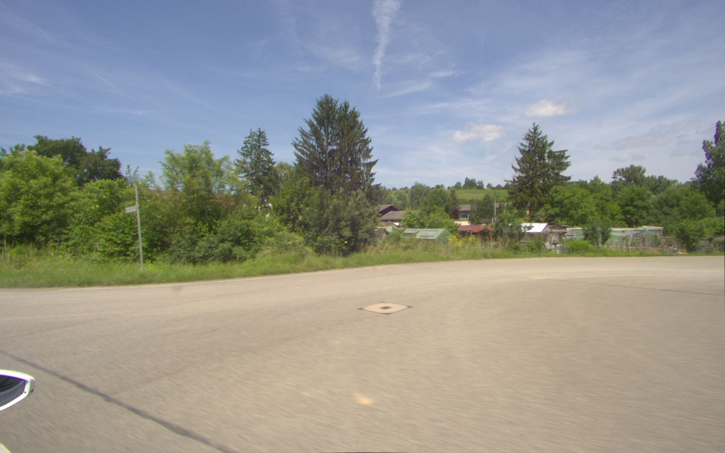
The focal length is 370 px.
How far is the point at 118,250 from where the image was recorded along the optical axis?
1706 centimetres

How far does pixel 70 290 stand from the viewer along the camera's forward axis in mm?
9418

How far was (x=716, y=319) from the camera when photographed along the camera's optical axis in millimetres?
6091

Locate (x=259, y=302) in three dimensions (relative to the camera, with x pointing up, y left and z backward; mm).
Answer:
(-1392, 2190, -7814)

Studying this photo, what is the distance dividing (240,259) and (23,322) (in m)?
10.2

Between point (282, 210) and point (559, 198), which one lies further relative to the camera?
point (559, 198)

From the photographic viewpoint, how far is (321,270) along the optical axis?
13974mm

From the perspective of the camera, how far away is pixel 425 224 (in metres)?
28.2

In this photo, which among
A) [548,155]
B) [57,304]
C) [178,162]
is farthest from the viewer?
[548,155]

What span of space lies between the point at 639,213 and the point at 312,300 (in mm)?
90607

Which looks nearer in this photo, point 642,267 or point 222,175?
point 642,267

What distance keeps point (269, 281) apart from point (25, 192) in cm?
1493

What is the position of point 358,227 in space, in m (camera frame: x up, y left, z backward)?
(0.25, 0.19, -17.37)

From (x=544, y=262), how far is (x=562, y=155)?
52.4m

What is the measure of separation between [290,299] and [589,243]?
2251 centimetres

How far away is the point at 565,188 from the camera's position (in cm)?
5776

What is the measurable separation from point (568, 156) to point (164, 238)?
2605 inches

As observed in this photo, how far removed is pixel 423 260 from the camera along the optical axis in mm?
17748

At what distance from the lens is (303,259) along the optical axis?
14904 millimetres

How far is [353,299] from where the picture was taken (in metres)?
8.12

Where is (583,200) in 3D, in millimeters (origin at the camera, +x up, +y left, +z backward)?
(4979, -34675, -58195)

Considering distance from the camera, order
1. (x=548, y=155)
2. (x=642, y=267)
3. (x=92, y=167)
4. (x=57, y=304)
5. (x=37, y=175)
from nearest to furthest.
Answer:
(x=57, y=304) → (x=642, y=267) → (x=37, y=175) → (x=92, y=167) → (x=548, y=155)

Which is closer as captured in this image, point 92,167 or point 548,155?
point 92,167
